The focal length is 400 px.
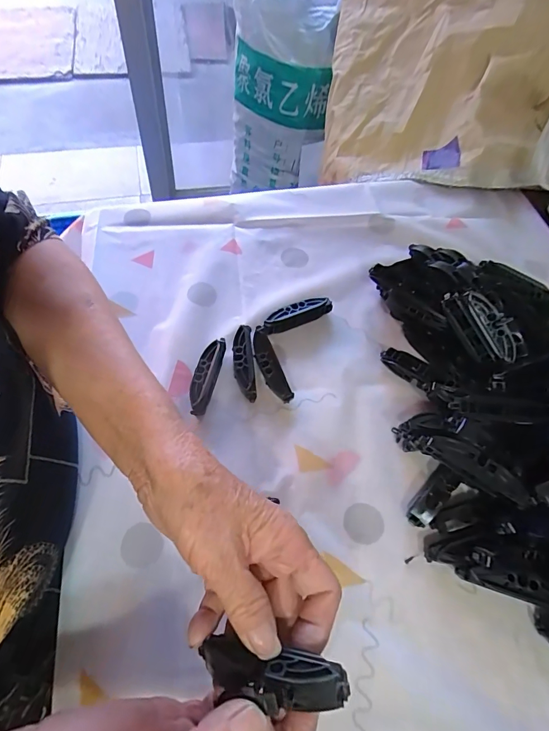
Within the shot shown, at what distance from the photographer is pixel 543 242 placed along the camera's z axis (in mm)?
499

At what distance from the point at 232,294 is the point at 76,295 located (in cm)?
19.5

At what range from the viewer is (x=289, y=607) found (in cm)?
22.7

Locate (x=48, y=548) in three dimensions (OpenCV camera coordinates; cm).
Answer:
(-15.9, 12.8, 26.9)

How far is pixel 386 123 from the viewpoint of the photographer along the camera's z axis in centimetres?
62.8

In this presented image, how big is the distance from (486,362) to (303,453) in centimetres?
19.8

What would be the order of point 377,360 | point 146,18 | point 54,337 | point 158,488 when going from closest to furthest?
point 158,488 → point 54,337 → point 377,360 → point 146,18

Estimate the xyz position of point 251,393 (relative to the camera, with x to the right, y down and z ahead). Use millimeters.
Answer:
(-23, 26, 369)

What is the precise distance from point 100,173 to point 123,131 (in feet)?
0.587

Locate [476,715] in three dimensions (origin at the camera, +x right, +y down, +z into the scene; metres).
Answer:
(0.132, 0.232, 0.278)

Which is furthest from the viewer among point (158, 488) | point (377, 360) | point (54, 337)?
point (377, 360)

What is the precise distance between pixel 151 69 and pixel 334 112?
51.7 cm

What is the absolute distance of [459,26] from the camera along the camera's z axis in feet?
2.029

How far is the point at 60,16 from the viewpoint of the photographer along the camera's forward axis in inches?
70.31

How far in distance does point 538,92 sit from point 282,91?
17.77 inches

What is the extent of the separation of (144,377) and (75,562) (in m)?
0.164

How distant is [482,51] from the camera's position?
58.0 cm

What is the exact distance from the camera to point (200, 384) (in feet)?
1.205

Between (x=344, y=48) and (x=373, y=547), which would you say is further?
(x=344, y=48)

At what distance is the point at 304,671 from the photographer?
0.640 ft

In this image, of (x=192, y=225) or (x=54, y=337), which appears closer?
(x=54, y=337)

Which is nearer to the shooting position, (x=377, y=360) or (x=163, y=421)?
(x=163, y=421)

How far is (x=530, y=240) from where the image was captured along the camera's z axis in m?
0.505
